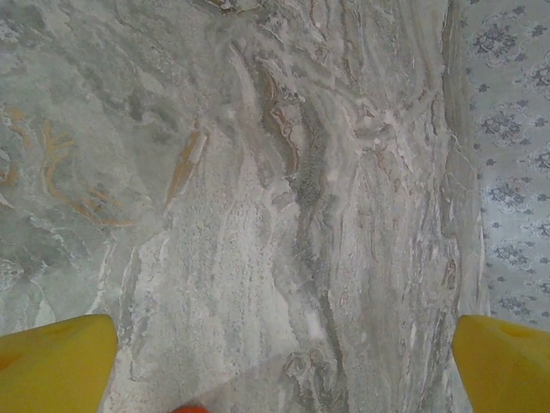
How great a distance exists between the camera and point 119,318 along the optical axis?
18.9cm

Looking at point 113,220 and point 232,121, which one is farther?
point 232,121

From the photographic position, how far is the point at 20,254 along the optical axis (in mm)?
157

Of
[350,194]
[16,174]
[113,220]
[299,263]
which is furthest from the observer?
[350,194]

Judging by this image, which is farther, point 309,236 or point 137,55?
point 309,236

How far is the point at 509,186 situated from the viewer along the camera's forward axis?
52.2 centimetres

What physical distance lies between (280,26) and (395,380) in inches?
16.05

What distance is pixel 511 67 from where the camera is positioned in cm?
44.5

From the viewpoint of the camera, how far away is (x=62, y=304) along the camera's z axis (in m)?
0.17

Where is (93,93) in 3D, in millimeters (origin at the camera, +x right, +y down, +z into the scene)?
(-95, -58, 171)

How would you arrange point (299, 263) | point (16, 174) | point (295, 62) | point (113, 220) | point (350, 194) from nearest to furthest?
point (16, 174)
point (113, 220)
point (295, 62)
point (299, 263)
point (350, 194)

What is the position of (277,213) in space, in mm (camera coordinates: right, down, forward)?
(-2, 5, 260)

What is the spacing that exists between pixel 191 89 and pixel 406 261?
0.31 metres

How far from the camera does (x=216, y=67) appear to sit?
0.22m

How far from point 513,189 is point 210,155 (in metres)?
0.51

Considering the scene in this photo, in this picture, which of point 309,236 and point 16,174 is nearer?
point 16,174

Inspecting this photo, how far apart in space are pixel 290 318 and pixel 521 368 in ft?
0.73

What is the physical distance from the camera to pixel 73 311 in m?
0.17

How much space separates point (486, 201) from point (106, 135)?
58.0 cm

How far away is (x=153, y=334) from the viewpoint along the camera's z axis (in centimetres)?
20.3

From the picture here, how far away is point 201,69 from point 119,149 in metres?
0.07

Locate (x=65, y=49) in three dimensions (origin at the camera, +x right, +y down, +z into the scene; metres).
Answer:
(-0.104, -0.077, 0.162)

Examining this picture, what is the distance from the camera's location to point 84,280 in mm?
176
